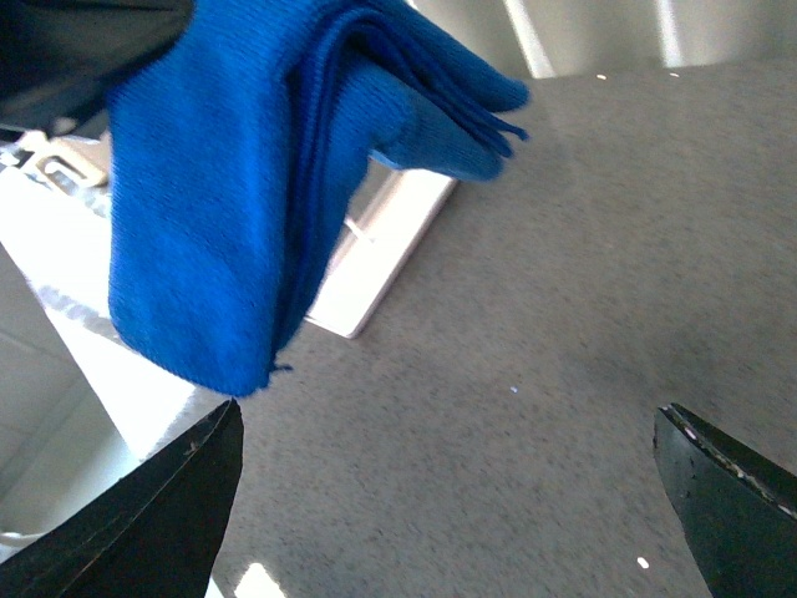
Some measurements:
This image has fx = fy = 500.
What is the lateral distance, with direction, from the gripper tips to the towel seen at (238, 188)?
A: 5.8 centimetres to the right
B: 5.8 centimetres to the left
B
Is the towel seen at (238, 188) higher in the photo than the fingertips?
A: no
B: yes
B
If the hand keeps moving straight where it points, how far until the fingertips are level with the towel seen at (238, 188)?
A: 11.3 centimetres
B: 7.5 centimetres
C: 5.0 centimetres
B
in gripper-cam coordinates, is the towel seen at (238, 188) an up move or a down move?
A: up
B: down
A
